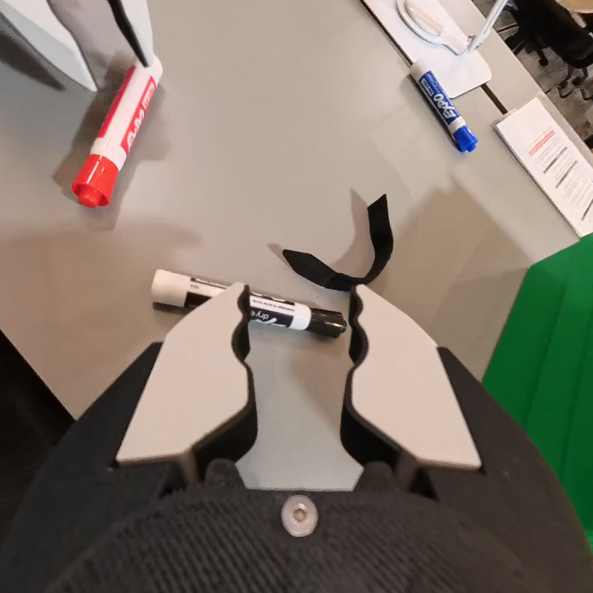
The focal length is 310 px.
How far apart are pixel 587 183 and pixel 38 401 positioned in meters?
0.701

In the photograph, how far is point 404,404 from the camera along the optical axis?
7.4cm

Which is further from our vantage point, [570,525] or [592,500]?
[592,500]

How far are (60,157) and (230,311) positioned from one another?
0.165m

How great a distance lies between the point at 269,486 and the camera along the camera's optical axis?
0.167m

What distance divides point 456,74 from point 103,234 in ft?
1.545

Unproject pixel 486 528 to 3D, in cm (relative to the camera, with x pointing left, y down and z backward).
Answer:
(-3.3, 4.0, -5.1)

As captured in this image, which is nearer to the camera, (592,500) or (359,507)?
(359,507)

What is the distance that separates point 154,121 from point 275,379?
7.70 inches

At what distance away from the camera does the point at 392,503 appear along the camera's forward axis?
5.1 centimetres

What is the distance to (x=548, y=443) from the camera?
0.162m

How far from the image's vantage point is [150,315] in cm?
17.5

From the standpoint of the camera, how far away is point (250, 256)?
0.693 feet

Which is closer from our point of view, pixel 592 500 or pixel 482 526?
pixel 482 526

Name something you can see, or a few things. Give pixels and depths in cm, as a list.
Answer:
- green bin (587, 393): 16.5 cm
- red marker (117, 133): 18.6 cm
- printed sheet (563, 165): 45.2 cm
- strap (382, 242): 24.9 cm
- blue marker (443, 106): 35.0 cm
- black marker (284, 314): 18.7 cm

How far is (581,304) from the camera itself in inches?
8.74

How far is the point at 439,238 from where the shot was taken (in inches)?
11.52

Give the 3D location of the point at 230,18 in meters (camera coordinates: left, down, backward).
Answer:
(0.059, -0.248, -0.283)
